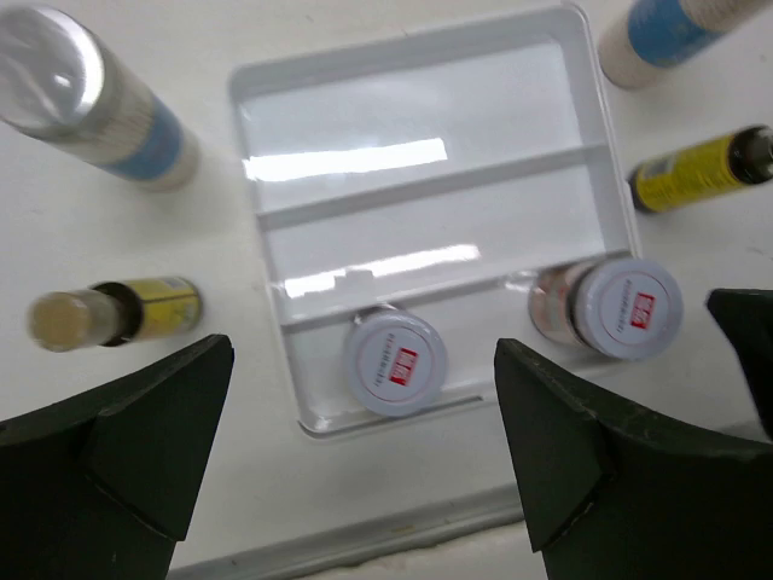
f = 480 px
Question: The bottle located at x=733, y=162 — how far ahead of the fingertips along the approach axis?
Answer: 16.3 cm

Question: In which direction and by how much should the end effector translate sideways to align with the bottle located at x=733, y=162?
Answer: 22.1 cm to the right

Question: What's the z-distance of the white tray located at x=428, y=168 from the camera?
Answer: 37.1 cm

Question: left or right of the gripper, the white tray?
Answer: Right

